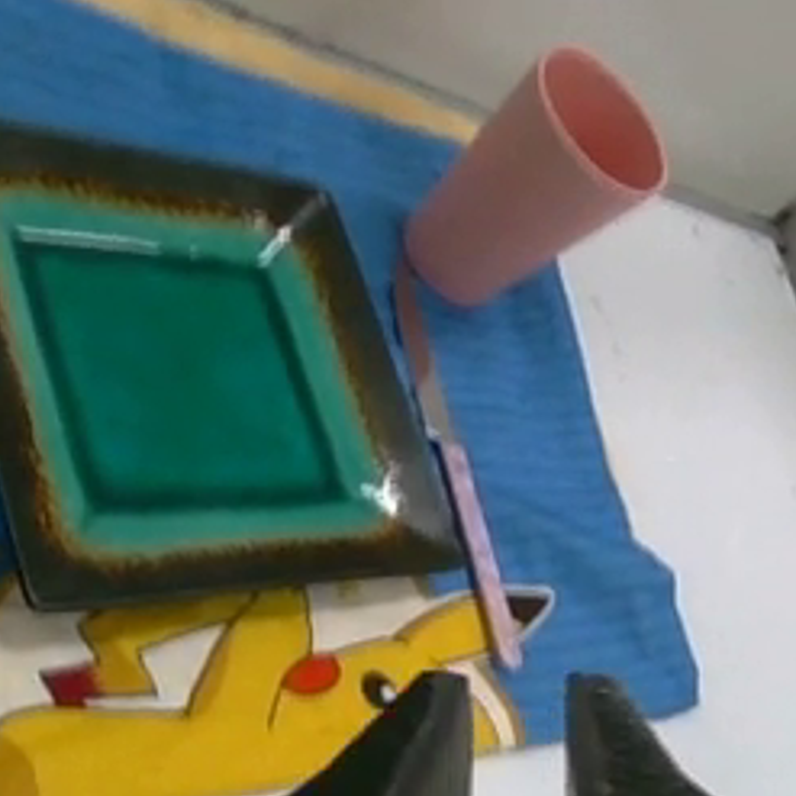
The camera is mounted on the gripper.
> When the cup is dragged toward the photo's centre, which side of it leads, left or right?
left
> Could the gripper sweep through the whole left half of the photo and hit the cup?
no
